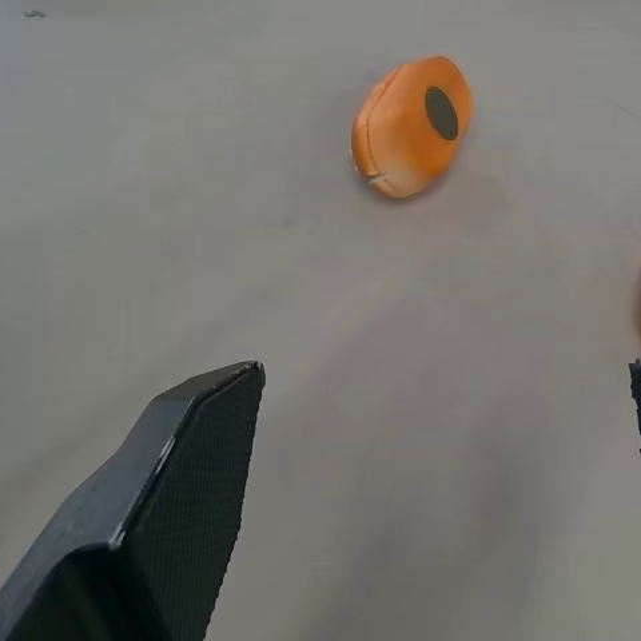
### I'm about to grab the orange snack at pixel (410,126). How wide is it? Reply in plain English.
The orange snack at pixel (410,126) is approximately 52 mm in width.

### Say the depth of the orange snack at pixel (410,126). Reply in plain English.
Seen from the camera, the orange snack at pixel (410,126) lies at a depth of 243 mm.

